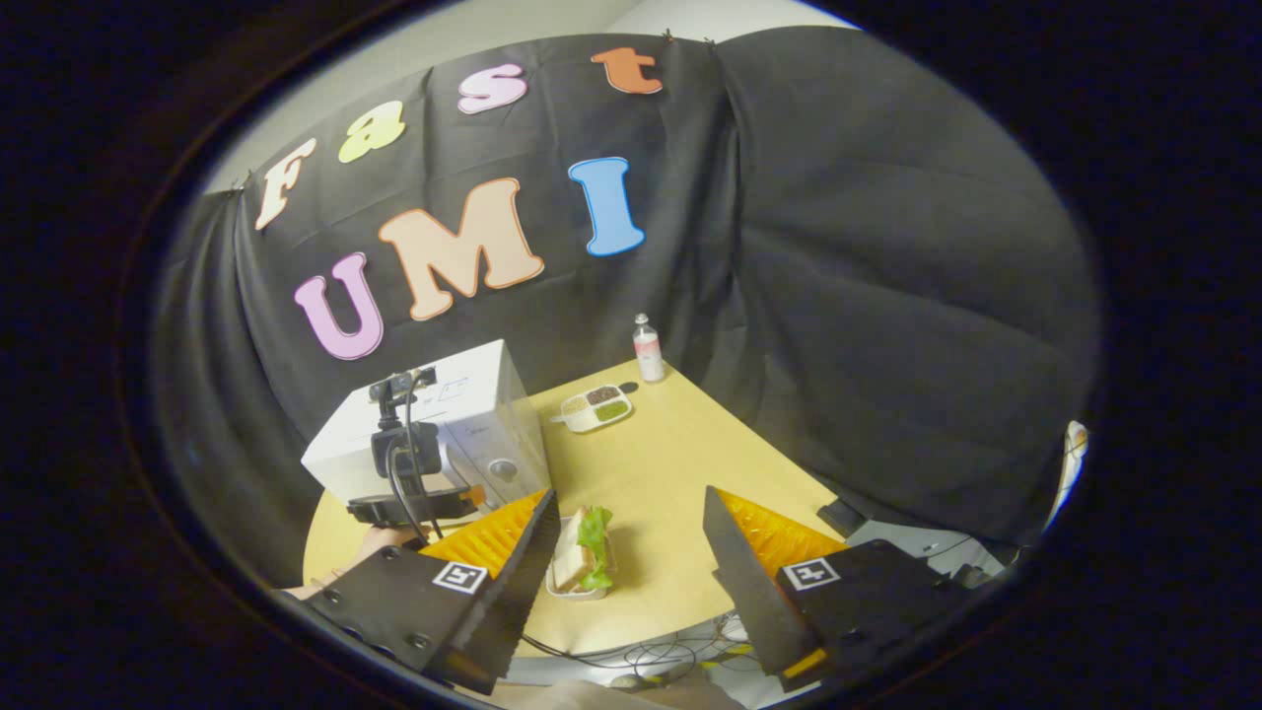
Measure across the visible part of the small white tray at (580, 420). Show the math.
Real size ≈ 17.0 cm
Opposite edges: (560, 421), (626, 397)
Size in the image = √((626 - 560)² + (421 - 397)²) = 70 px
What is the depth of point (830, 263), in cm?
64.6
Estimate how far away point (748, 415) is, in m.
1.093
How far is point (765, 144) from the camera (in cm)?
63.9
